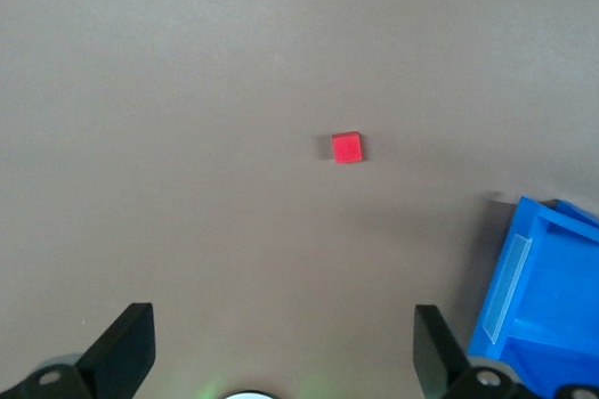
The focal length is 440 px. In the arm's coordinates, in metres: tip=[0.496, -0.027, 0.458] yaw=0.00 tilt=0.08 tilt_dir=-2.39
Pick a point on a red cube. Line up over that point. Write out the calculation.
Red cube: at (346, 148)
Where the gripper would land: (324, 164)
Gap right in the image ≈ 0.030 m
Gap up in the image ≈ 0.023 m
Image right, in the arm's axes = (cos(yaw), sin(yaw)) = (cos(0.00), sin(0.00)) = (1.000, 0.000)
Image up, in the arm's axes = (-sin(yaw), cos(yaw)) = (0.000, 1.000)
Move = gap right * image right + gap up * image up = 0.030 * (1.000, 0.000) + 0.023 * (0.000, 1.000) = (0.030, 0.023) m
Goal = tip + move = (0.496, -0.027) + (0.030, 0.023) = (0.526, -0.004) m
Distance to move = sqrt(0.030^2 + 0.023^2) = 0.038 m
Already lined up (within 0.02 m)? 0.038 >= 0.02, so no
